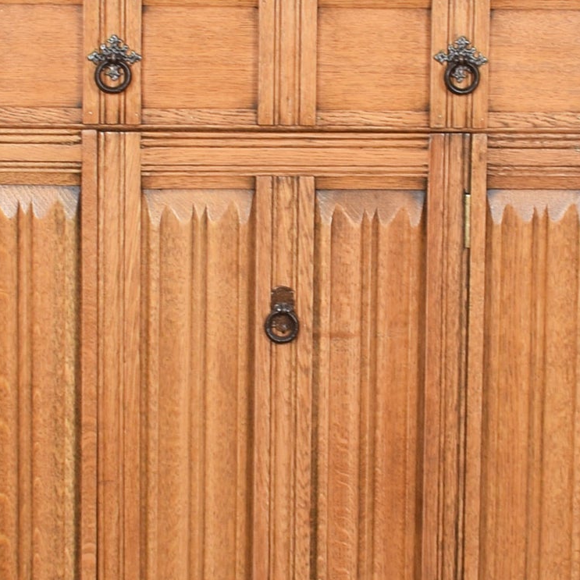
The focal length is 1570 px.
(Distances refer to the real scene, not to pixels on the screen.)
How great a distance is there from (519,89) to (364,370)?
0.40 metres

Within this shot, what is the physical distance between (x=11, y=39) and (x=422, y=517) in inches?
30.9

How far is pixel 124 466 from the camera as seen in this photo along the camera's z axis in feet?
6.49

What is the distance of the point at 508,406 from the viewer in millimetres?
2005

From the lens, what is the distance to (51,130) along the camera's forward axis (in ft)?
6.33

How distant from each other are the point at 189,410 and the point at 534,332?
1.47 ft

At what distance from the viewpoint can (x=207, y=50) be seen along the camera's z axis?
75.5 inches

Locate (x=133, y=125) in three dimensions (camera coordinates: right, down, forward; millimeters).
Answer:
(-191, -200, 1926)

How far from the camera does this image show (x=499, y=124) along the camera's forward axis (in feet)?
6.39

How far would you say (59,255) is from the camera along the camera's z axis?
6.43ft

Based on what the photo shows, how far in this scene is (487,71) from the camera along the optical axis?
193cm

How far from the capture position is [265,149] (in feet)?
6.36

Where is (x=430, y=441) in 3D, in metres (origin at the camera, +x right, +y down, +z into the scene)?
(0.18, 0.19, 1.99)

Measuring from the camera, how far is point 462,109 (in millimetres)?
1937

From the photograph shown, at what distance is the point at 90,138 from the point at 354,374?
0.44m

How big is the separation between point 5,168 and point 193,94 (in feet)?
0.82

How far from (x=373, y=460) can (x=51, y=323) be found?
443mm

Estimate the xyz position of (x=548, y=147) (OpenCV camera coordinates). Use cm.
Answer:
(32, -18, 196)
